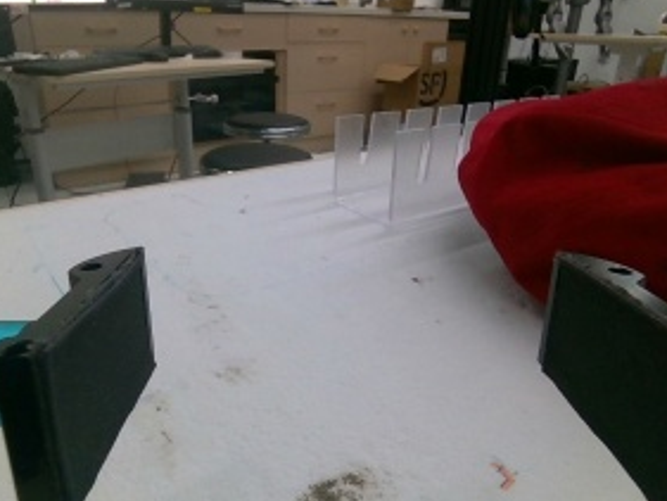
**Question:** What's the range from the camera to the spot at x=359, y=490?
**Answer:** 0.164 meters

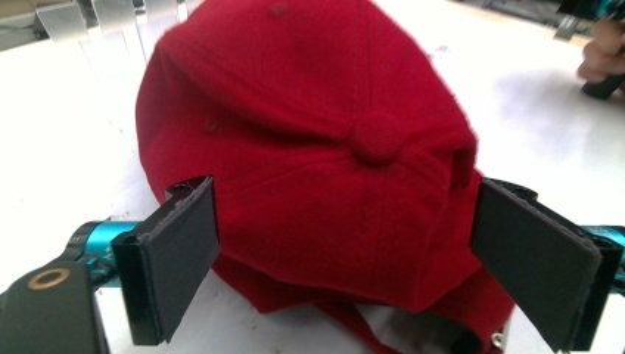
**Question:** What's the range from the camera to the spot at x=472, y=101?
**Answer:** 0.292 meters

